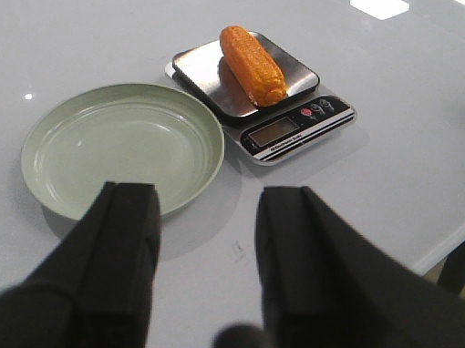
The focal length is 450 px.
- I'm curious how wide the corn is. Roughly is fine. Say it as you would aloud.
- four centimetres
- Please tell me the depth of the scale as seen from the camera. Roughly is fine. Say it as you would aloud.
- forty-seven centimetres
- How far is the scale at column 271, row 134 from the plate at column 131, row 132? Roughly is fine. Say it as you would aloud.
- fifteen centimetres
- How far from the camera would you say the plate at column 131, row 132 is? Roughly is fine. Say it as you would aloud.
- forty-nine centimetres
